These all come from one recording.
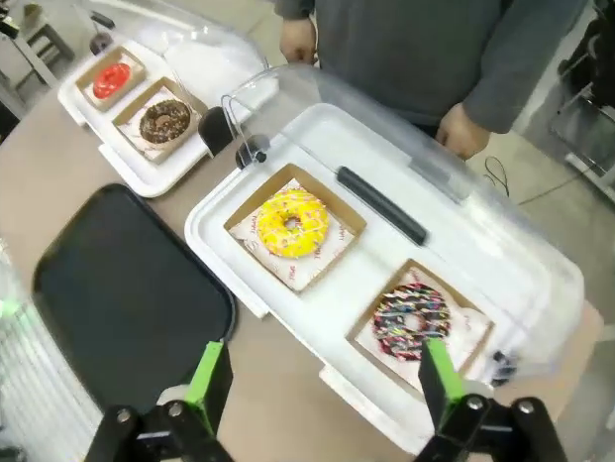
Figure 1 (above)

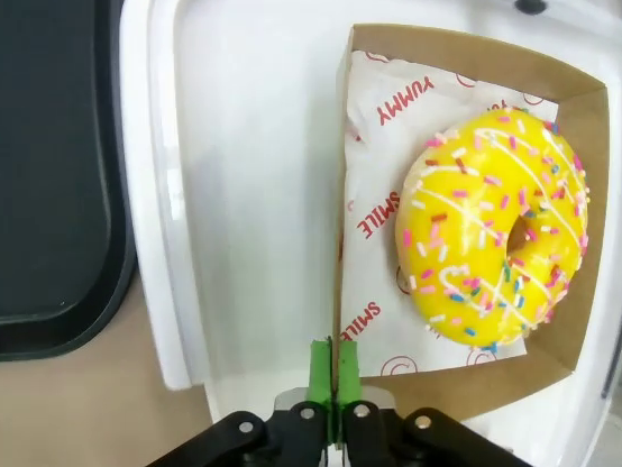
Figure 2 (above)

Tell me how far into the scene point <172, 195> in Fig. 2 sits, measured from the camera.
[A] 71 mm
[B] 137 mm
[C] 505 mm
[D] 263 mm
B
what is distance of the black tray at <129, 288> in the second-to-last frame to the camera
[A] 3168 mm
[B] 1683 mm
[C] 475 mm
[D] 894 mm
C
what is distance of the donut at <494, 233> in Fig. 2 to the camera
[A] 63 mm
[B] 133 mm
B
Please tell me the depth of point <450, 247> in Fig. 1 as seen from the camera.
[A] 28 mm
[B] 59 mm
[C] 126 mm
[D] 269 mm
D
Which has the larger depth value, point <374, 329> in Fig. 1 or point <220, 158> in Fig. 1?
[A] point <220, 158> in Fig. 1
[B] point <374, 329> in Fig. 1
A
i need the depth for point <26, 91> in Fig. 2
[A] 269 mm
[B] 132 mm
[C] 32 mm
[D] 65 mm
B
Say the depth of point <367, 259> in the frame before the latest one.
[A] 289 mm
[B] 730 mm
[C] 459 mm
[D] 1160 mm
C
